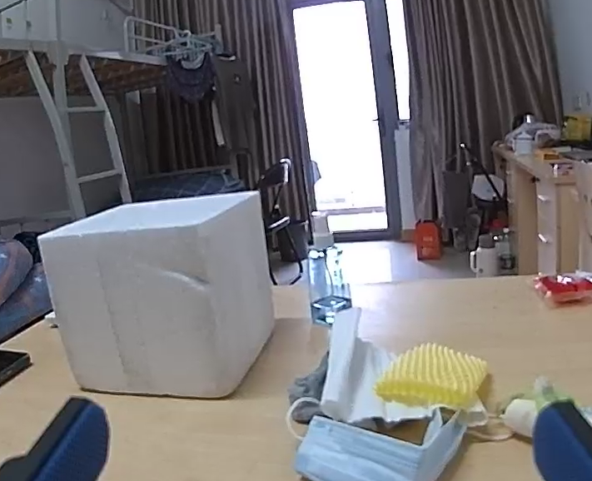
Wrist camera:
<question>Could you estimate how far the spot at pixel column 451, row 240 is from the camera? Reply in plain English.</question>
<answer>In camera coordinates, the spot at pixel column 451, row 240 has a depth of 350.5 cm.</answer>
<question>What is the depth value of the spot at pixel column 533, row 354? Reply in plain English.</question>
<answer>The depth of the spot at pixel column 533, row 354 is 43.0 cm.</answer>
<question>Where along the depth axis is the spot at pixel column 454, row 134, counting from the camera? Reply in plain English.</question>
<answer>The spot at pixel column 454, row 134 appears at a camera distance of 351.2 cm.</answer>
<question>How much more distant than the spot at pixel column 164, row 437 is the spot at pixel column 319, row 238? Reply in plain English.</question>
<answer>Subtracting the depth of the spot at pixel column 164, row 437 from that of the spot at pixel column 319, row 238 gives 18.5 cm.</answer>
